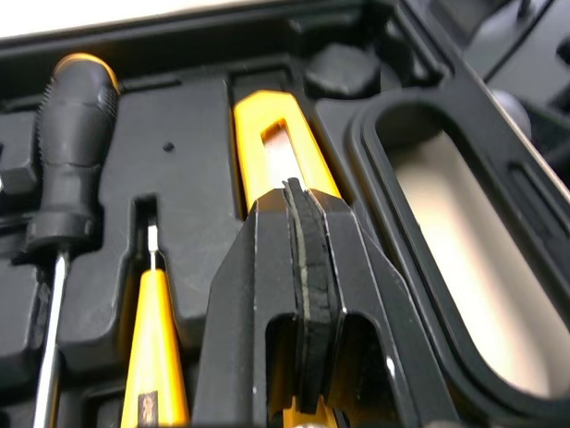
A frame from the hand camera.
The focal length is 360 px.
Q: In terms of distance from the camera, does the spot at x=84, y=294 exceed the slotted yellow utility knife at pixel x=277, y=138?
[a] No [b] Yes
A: a
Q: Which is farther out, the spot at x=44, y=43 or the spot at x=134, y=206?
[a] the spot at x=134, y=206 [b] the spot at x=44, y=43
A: b
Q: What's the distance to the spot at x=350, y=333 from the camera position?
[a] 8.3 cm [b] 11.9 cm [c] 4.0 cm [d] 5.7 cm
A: d
